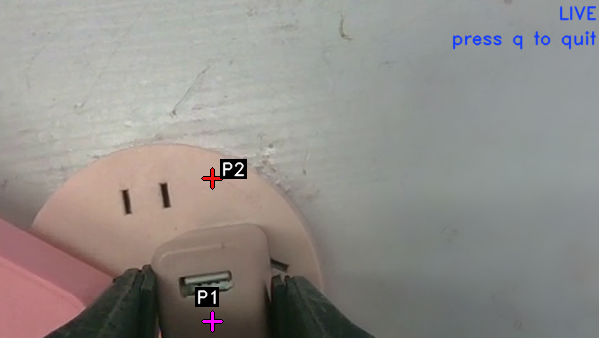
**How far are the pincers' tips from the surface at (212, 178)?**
approx 54 mm

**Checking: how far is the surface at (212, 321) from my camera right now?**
Estimated at 137 mm.

